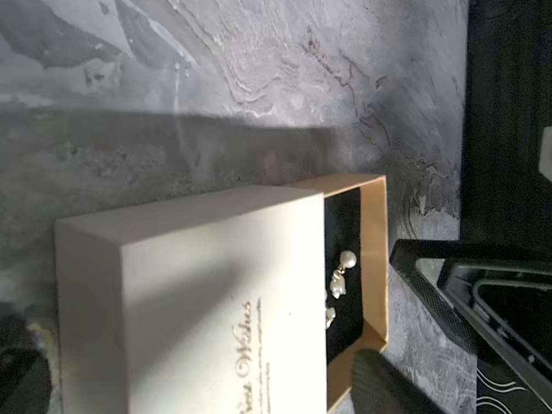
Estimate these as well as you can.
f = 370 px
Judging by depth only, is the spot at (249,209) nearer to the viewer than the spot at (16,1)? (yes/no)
no
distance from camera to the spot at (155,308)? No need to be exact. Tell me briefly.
It's roughly 3 in from the lens.
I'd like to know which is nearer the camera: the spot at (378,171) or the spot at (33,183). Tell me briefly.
Looks like the spot at (33,183).
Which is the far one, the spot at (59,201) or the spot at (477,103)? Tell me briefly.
My answer is the spot at (477,103).
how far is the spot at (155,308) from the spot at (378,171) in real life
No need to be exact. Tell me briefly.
About 9 in, straight-line.
